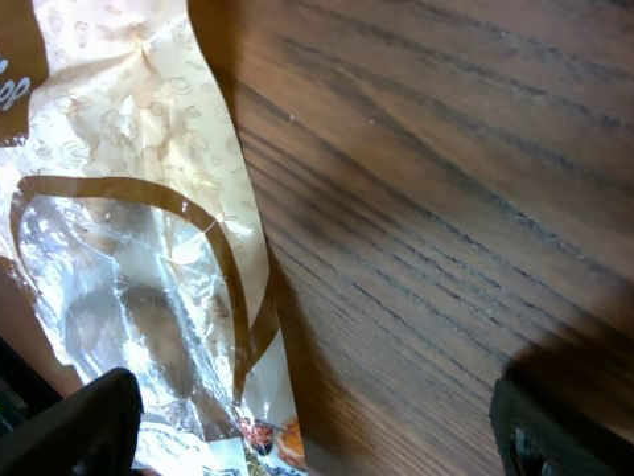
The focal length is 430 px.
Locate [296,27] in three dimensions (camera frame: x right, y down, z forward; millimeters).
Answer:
(-4, -40, 81)

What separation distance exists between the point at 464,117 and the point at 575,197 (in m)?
0.022

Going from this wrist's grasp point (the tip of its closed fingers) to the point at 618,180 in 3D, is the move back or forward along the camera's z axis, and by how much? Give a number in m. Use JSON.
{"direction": "back", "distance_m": 0.031}

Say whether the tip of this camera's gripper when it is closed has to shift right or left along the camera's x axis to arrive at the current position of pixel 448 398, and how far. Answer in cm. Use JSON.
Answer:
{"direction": "right", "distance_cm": 3.1}

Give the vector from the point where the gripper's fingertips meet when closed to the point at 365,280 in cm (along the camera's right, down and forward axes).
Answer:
(1.0, -2.4, 0.8)

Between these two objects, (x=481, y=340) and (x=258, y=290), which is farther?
(x=258, y=290)

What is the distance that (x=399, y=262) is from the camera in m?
0.095

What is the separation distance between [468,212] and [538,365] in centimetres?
3.7

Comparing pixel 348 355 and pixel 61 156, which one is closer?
pixel 61 156

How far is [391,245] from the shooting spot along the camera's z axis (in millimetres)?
93

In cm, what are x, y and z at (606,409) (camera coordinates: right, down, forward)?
(5.8, 3.4, 8.3)

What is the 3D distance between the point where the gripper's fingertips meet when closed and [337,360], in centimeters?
3.0

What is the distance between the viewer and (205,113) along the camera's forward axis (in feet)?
0.319

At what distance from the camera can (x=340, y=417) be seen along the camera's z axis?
0.139 metres

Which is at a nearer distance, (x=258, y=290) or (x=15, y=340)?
(x=258, y=290)

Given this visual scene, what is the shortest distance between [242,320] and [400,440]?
0.197ft

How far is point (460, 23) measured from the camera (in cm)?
6.5

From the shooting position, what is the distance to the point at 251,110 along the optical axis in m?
0.097

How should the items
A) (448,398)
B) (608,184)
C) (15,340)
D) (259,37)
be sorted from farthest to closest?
1. (15,340)
2. (448,398)
3. (259,37)
4. (608,184)

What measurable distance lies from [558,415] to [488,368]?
0.076ft

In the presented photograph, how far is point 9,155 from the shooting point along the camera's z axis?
0.352 ft

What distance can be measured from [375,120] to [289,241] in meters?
0.042

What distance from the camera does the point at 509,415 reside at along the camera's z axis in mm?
90

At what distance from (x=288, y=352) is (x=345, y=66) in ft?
0.297

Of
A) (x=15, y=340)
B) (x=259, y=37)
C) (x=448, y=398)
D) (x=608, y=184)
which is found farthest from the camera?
(x=15, y=340)

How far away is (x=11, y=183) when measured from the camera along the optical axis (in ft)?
0.373

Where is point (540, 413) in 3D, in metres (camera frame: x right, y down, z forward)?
(0.041, 0.032, 0.076)
